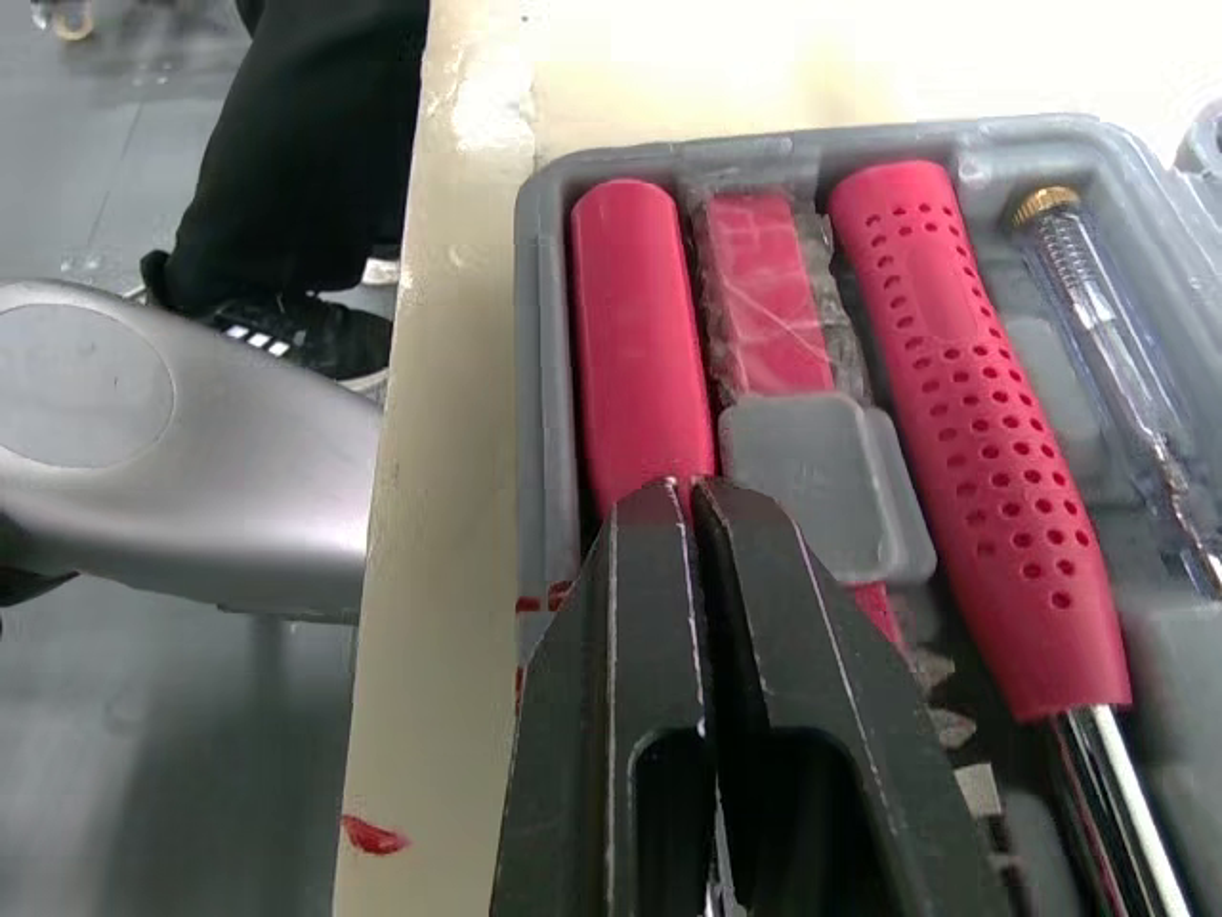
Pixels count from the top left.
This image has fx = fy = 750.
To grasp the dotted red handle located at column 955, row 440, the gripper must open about 2.0 cm.
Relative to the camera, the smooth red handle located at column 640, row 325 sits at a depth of 11.3 cm.
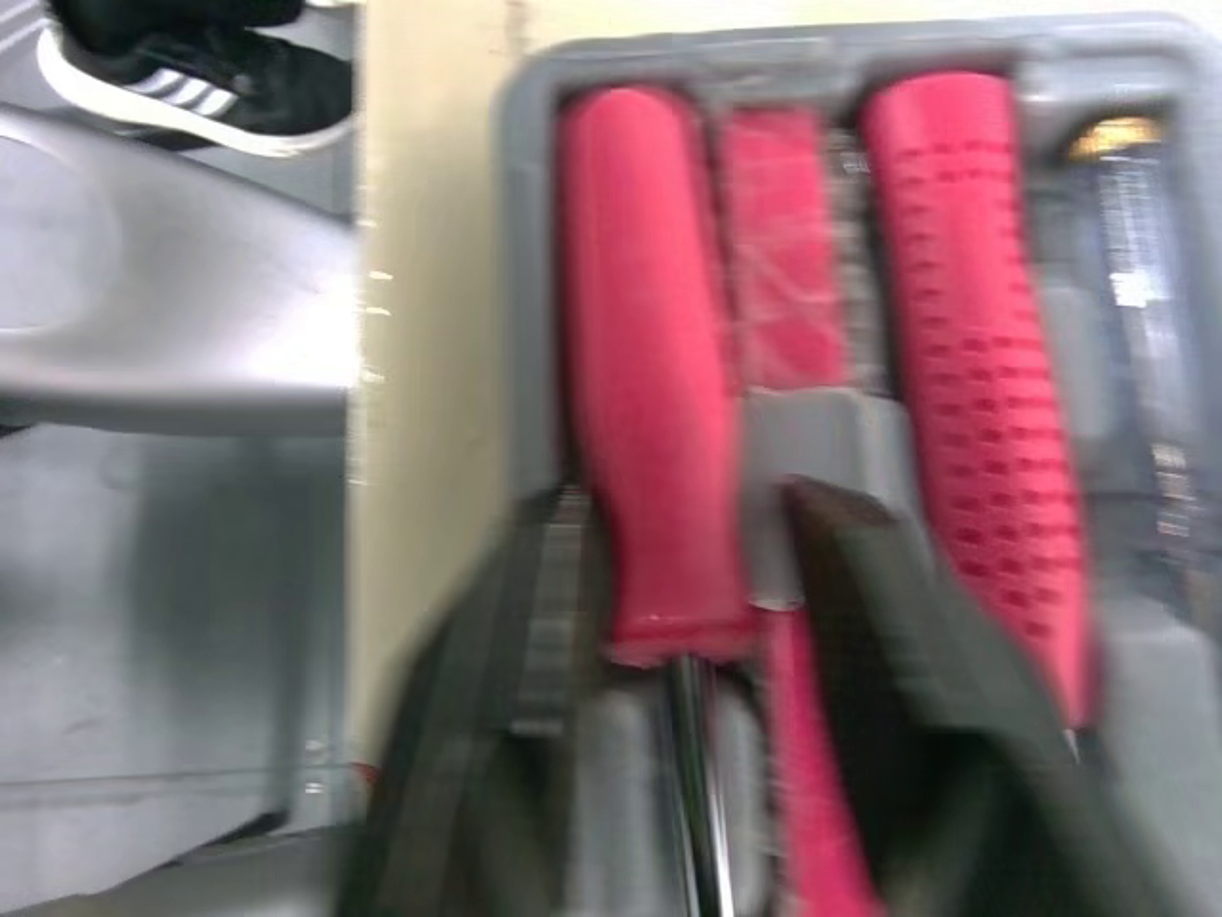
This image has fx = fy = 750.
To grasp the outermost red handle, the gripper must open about 2.4 cm.
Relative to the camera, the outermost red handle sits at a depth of 10.0 cm.
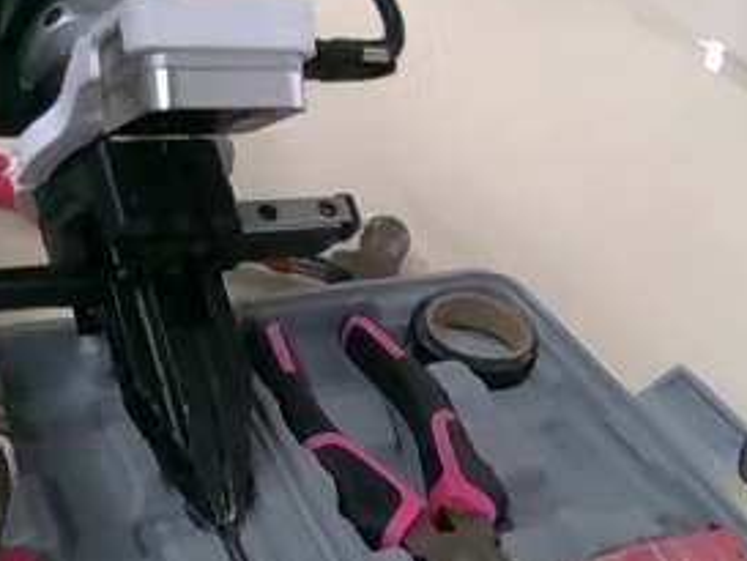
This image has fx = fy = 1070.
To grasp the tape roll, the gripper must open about 4.1 cm.
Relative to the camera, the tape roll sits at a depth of 35.3 cm.
